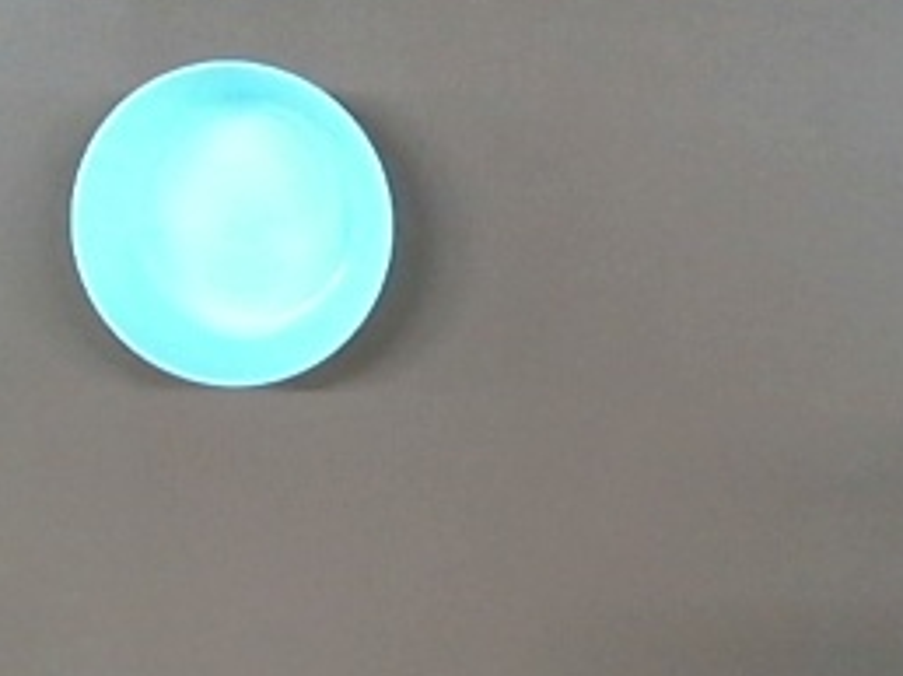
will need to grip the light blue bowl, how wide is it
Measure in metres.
0.119 m
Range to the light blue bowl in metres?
0.539 m
